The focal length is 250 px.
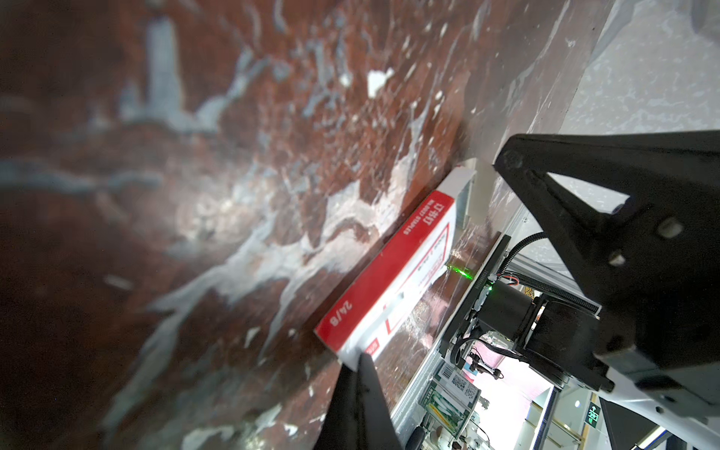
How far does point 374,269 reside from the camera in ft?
0.287

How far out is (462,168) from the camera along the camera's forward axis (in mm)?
112

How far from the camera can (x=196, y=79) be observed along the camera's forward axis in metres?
0.032

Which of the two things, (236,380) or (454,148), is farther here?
(454,148)

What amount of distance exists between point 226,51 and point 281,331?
5.8 cm

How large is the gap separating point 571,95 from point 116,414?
50.3cm

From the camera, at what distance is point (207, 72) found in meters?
0.033

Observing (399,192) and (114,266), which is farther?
(399,192)

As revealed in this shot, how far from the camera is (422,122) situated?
3.09 inches

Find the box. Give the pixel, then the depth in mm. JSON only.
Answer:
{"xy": [389, 280], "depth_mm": 84}

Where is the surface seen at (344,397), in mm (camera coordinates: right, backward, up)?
(-4, -72, -46)

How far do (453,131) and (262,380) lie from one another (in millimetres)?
102

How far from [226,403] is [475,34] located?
0.400 feet

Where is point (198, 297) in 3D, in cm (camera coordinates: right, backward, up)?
(-2.8, -4.4, -1.2)

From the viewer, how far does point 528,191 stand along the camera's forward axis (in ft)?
0.394

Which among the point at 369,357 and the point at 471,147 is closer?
the point at 369,357

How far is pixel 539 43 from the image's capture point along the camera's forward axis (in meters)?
0.139

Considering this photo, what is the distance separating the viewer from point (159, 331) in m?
0.042
